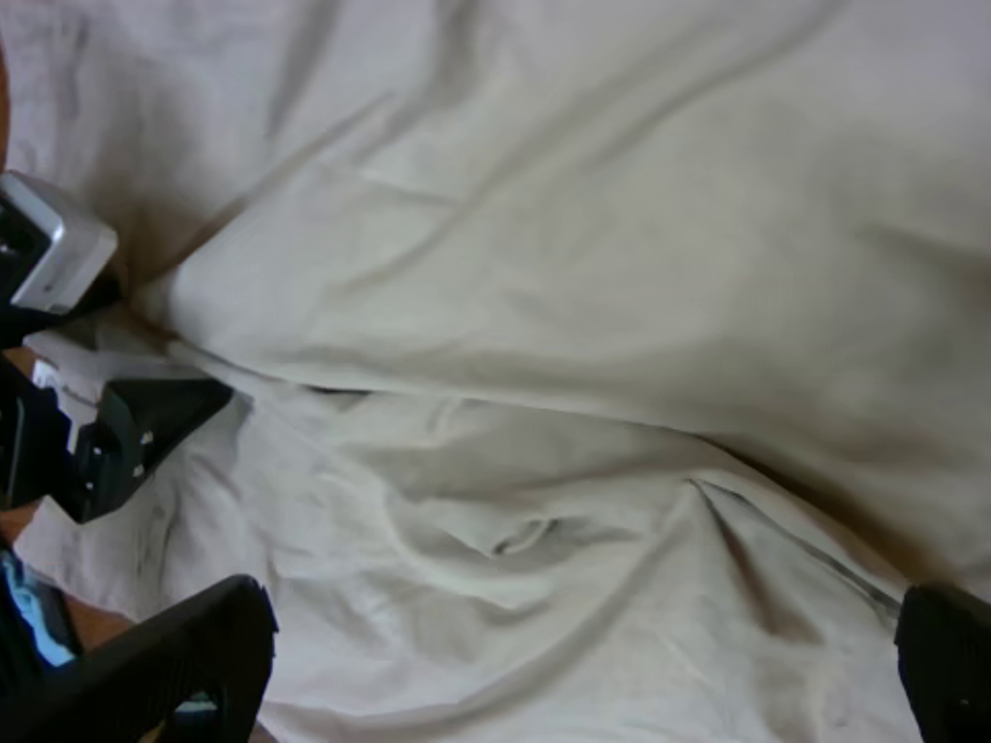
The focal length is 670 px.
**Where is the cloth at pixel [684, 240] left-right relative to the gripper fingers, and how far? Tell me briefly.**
Should be 3.7 centimeters right.

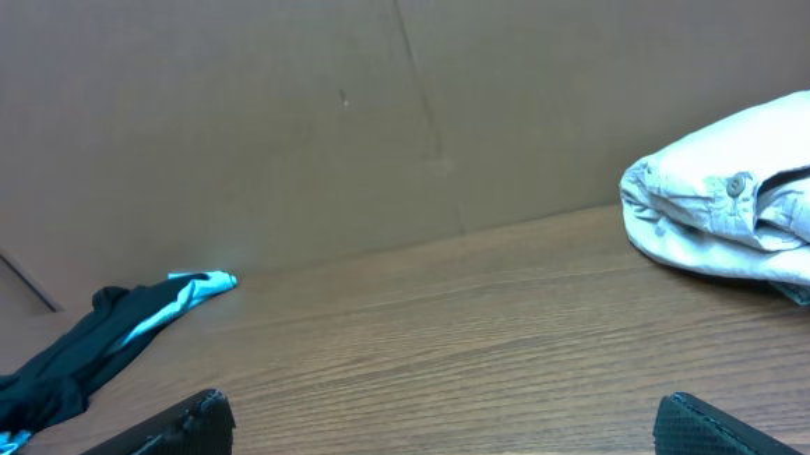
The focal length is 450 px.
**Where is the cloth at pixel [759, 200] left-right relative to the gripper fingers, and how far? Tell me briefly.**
Should be 24.0 centimeters right.

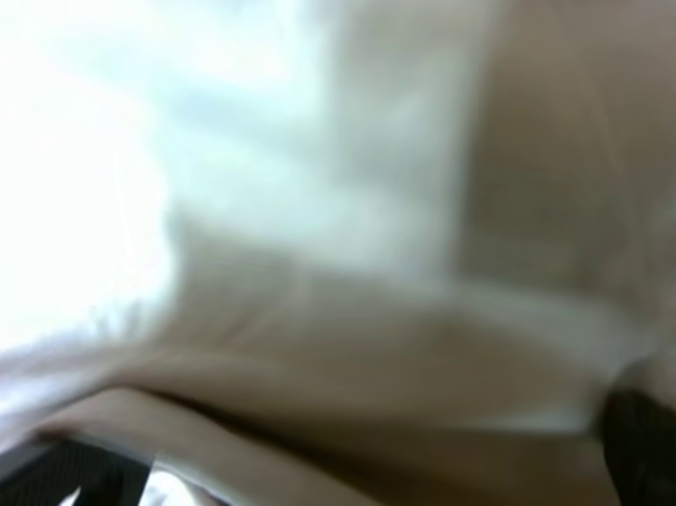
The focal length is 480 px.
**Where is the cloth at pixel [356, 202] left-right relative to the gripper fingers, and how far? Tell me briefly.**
Should be 0.4 centimeters left.

